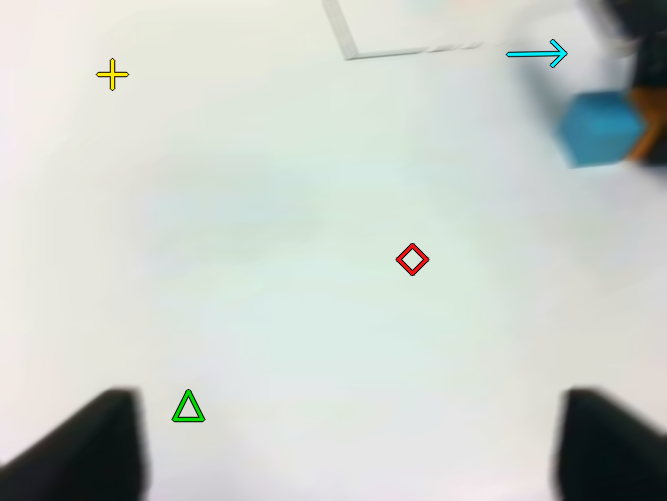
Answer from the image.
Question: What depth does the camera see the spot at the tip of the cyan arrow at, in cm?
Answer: The depth is 50.0 centimeters.

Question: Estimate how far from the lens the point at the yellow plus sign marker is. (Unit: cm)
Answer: It's roughly 45.2 centimeters from the lens.

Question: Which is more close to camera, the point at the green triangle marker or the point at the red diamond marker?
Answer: That's the point at the green triangle marker.

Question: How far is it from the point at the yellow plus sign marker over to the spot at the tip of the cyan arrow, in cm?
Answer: My estimate is 42.0 centimeters.

